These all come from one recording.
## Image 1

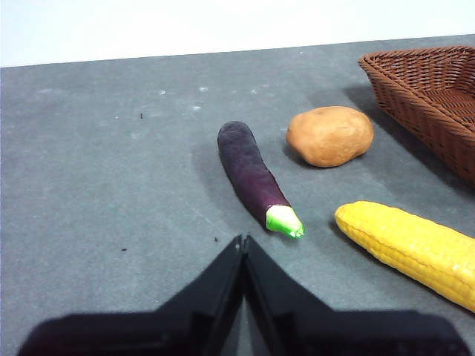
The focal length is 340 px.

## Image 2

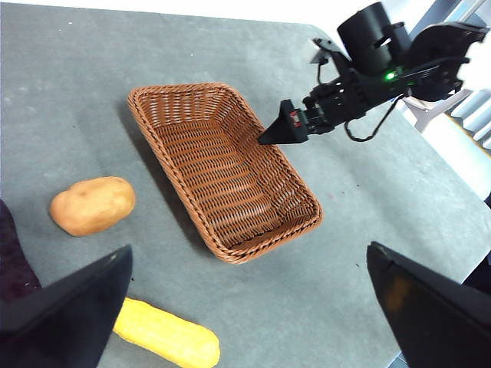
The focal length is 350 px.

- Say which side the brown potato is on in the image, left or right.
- Left
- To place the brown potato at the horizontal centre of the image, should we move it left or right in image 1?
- Left
